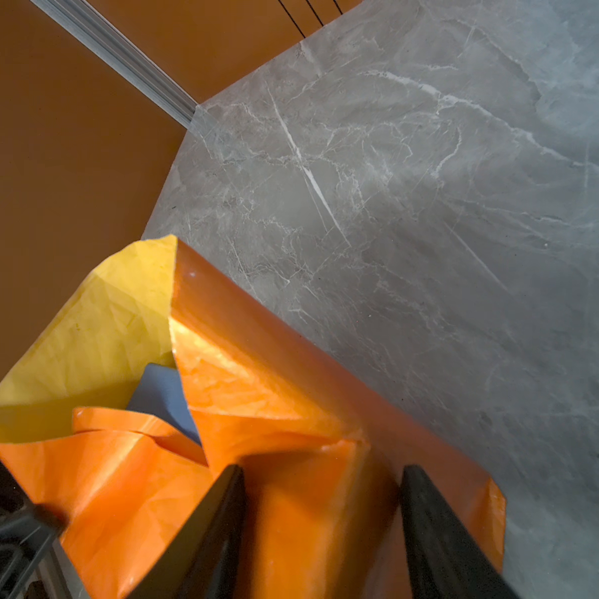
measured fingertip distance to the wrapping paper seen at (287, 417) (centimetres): 2.5
